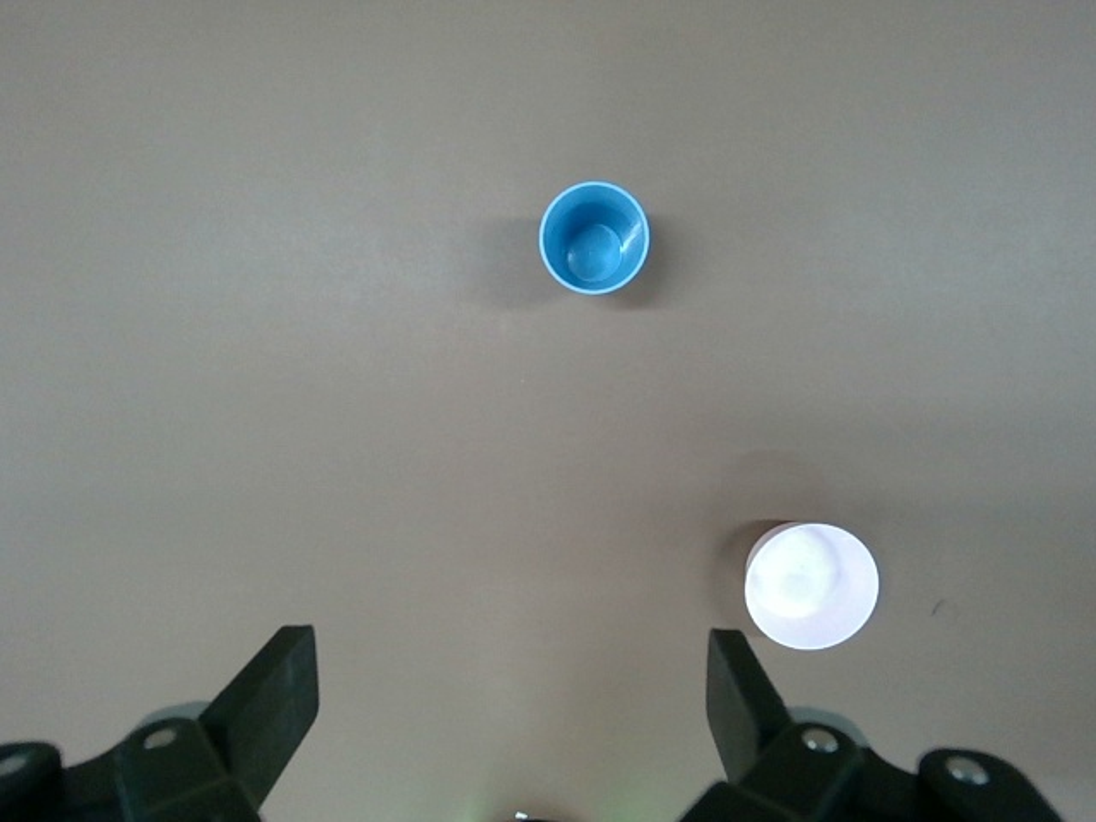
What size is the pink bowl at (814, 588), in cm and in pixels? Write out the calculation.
True size ≈ 12.4 cm
Edges: (744, 586), (879, 586)
Apparent size = 879 − 744 = 135 px
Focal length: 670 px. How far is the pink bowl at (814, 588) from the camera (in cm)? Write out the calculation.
Distance from the camera = focal length × true size / apparent size = 670 × 12.4 / 135 = 61.5 cm
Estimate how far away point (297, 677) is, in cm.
14.0
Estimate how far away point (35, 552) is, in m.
0.669
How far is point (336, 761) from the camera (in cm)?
69.1
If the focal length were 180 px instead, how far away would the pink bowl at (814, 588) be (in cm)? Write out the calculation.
Distance from the camera = focal length × true size / apparent size = 180 × 12.4 / 135 = 16.5 cm
